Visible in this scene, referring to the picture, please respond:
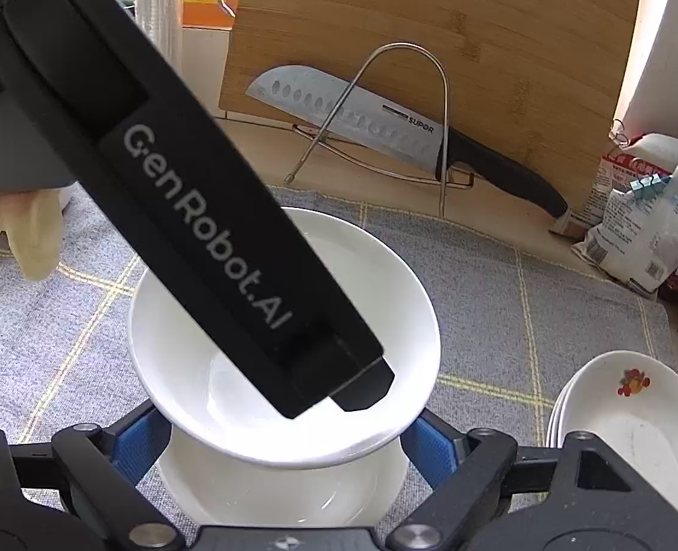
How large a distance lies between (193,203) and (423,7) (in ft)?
1.190

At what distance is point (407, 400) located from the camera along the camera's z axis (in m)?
0.126

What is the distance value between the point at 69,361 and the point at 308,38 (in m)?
0.312

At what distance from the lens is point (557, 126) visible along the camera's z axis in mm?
354

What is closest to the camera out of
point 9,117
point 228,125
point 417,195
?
point 9,117

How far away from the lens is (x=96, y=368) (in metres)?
0.234

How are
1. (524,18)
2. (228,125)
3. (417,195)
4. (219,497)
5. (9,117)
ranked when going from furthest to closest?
(228,125) → (417,195) → (524,18) → (219,497) → (9,117)

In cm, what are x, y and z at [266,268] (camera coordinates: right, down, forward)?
(-0.9, -0.1, 5.4)

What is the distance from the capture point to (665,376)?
26.2 centimetres

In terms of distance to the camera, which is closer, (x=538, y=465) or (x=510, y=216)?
(x=538, y=465)

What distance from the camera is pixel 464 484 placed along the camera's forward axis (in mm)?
71

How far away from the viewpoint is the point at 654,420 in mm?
258

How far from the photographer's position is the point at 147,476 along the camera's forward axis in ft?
0.646

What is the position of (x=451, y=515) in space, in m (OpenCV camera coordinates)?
(0.018, 0.036, 0.061)

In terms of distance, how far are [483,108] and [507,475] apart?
0.340 meters

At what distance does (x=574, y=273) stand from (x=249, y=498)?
0.352 m

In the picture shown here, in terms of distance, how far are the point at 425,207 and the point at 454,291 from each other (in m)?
0.105

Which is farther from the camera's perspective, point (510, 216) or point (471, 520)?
point (510, 216)

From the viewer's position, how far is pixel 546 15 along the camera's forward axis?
0.315 metres

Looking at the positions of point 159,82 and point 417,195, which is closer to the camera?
point 159,82

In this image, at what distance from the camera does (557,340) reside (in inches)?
12.82

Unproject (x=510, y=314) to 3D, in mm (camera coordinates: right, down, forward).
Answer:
(136, 29, 335)

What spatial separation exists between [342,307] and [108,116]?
39 millimetres
